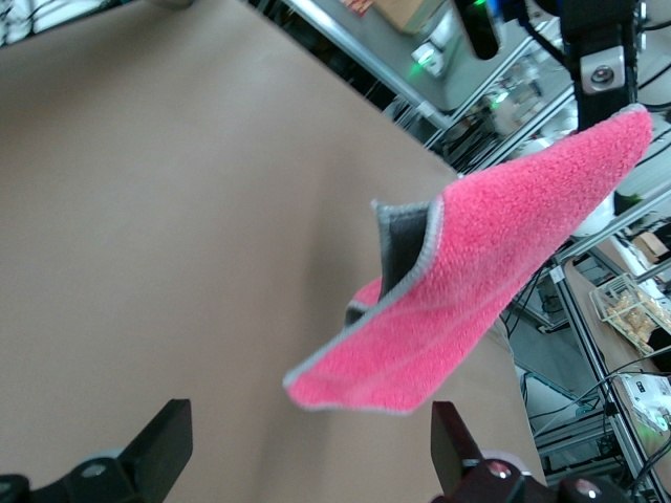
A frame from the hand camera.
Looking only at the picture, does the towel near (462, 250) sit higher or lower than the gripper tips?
The towel near (462, 250) is higher in the picture.
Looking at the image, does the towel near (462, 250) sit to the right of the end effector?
Yes
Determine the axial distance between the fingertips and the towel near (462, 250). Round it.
Estimated 0.06 m.
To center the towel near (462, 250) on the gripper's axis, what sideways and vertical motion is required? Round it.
Go 0.08 m to the right and 0.06 m up.
